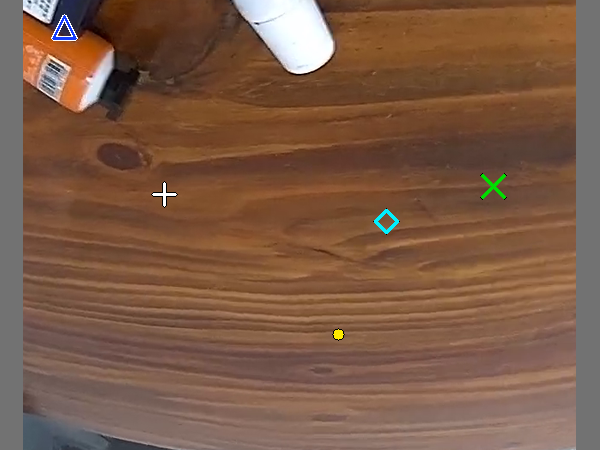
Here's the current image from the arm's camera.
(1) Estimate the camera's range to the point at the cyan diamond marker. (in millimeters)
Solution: 209 millimeters.
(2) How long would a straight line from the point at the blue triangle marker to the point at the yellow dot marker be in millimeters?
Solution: 221 millimeters.
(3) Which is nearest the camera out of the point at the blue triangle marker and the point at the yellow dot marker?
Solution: The point at the blue triangle marker.
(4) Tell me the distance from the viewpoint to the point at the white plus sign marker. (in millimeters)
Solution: 210 millimeters.
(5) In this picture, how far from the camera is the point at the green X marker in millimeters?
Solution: 188 millimeters.
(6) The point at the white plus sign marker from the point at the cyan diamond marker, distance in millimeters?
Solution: 90 millimeters.
